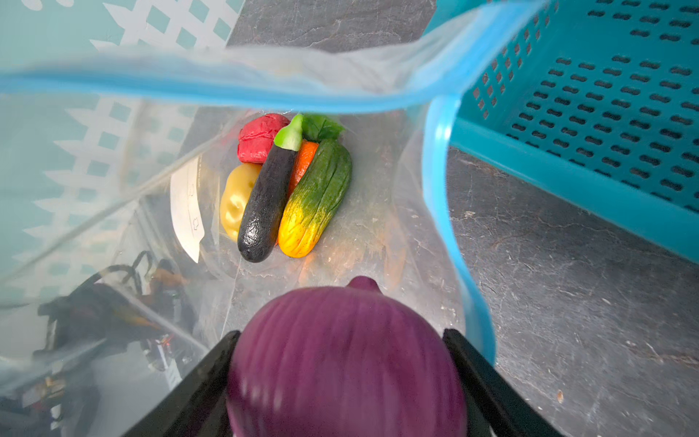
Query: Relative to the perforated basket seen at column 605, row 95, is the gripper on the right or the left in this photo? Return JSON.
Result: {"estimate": "left"}
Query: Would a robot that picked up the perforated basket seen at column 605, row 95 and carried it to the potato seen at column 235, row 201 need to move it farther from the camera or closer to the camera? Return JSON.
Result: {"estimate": "farther"}
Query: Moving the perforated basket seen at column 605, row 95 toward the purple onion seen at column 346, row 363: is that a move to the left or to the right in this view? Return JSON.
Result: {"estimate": "left"}
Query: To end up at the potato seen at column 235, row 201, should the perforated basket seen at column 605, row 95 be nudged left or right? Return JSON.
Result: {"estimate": "left"}
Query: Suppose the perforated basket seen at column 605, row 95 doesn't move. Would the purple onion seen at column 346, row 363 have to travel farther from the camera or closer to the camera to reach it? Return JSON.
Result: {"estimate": "farther"}
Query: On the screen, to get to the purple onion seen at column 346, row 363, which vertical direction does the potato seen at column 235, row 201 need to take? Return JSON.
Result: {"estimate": "down"}
